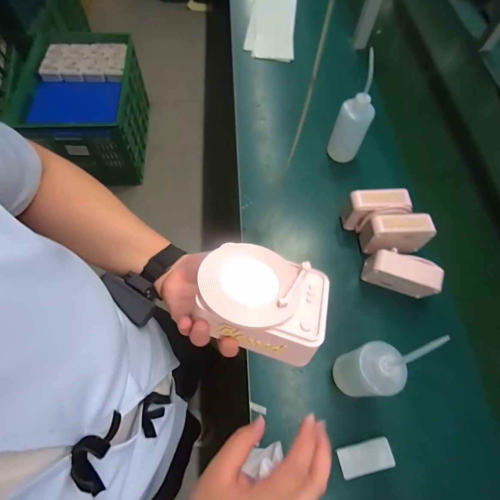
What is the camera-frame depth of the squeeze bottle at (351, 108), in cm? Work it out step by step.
Edge pixels: (374, 56), (327, 154)
Real size across the line of sight ≈ 25.9 cm
Size in pixels = √((374 - 327)² + (154 - 56)²) = 109 px
Focal length ≈ 310 px
Distance = focal length · real size / size in pixels = 310 · 25.9 / 109 = 73.7 cm
